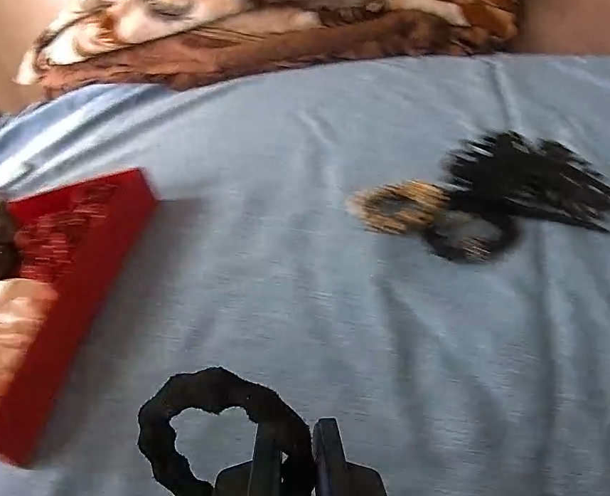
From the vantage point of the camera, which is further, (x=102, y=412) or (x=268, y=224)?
(x=268, y=224)

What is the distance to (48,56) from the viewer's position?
666 millimetres

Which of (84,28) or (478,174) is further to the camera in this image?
(84,28)

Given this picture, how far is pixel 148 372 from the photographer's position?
21.3 cm

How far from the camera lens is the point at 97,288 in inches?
10.25

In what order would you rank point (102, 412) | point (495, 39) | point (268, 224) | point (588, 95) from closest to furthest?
point (102, 412), point (268, 224), point (588, 95), point (495, 39)

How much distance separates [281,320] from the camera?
0.222m

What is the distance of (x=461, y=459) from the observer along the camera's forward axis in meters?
0.145

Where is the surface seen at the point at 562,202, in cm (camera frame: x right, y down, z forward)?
(14.7, -3.1, 21.8)

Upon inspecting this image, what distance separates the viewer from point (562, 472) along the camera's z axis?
128 millimetres

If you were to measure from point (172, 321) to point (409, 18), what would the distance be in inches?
17.25

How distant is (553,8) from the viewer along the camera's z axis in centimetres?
42.1

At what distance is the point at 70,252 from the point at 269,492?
25.5 cm

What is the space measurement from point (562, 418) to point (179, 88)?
597 mm

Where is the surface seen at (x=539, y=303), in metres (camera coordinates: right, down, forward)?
(0.116, 0.024, 0.192)

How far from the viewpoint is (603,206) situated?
205mm

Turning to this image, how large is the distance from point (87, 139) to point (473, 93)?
47.9 centimetres

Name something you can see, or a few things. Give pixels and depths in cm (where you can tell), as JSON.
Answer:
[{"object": "tray", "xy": [85, 309], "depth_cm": 24.7}, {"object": "black hair tie", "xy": [185, 415]}, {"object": "leopard band", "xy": [401, 208]}]
